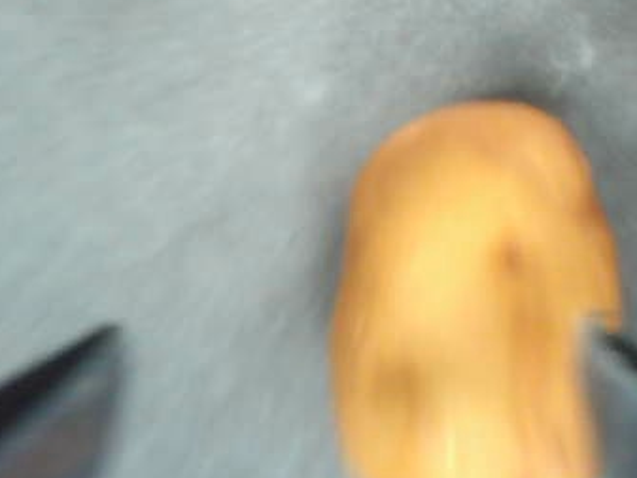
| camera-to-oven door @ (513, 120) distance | can't see any oven door |
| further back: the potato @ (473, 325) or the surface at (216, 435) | the surface at (216, 435) |
